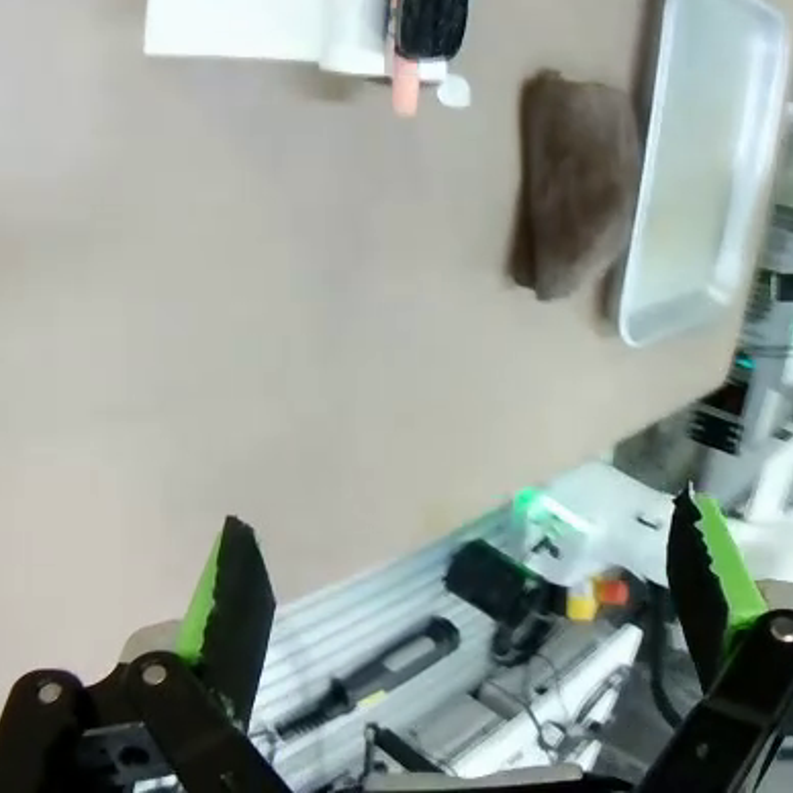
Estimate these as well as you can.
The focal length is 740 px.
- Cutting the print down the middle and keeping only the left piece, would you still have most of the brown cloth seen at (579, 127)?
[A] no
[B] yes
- [A]
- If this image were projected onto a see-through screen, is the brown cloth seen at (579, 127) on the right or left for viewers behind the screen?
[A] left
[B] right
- [A]
